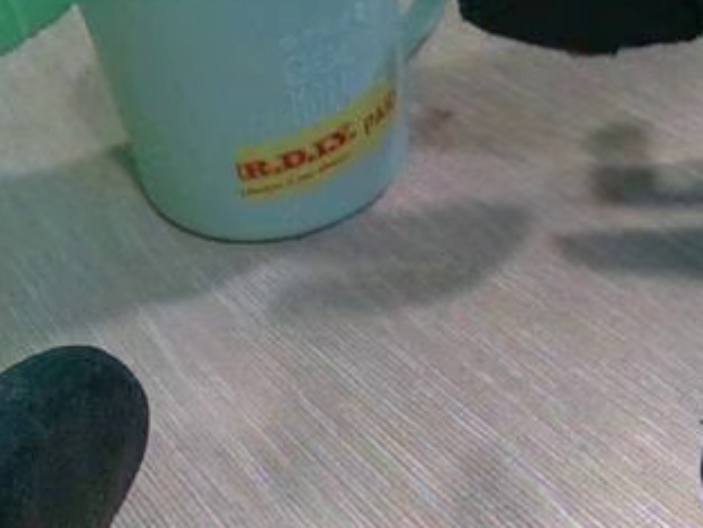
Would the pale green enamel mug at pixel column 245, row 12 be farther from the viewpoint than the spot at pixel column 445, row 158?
No
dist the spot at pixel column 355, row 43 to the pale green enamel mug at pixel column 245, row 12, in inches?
In the real scene, the spot at pixel column 355, row 43 and the pale green enamel mug at pixel column 245, row 12 are separated by 1 in, point to point.
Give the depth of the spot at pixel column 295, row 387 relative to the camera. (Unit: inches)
Measured from the camera, the spot at pixel column 295, row 387 is 8 in away.
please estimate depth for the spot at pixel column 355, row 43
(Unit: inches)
The spot at pixel column 355, row 43 is at a depth of 8 in.
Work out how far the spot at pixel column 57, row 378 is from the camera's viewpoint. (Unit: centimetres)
The distance between the lens and the spot at pixel column 57, row 378 is 9 cm.
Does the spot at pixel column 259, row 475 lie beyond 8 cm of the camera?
Yes
